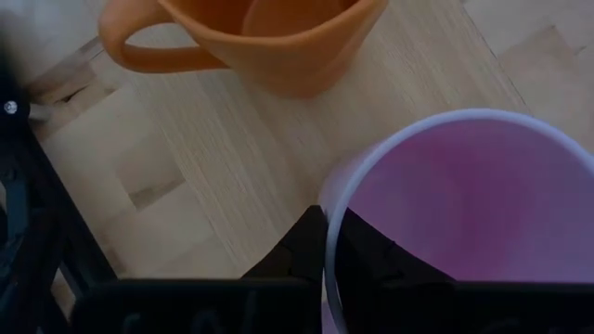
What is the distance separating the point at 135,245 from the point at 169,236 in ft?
0.094

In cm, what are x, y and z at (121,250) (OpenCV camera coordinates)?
(-14.1, 6.5, 23.7)

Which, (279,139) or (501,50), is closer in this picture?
(279,139)

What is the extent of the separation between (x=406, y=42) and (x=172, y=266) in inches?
9.09

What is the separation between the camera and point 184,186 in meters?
0.233

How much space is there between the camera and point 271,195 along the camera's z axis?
188 mm

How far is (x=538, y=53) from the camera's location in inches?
8.55

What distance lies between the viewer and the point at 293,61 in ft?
0.341

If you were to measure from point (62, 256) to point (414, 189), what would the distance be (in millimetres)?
244

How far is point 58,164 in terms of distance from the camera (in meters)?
0.238

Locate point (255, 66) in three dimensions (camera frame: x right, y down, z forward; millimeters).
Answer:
(-16, -38, 109)

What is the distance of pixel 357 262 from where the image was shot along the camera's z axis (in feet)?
0.230

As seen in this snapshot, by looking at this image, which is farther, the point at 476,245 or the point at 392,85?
the point at 392,85

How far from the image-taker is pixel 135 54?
12.1 cm

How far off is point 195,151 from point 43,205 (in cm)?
13.0

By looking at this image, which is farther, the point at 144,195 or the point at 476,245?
the point at 144,195

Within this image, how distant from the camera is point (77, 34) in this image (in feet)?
0.771

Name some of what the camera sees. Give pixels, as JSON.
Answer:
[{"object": "orange mug", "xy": [269, 37]}]
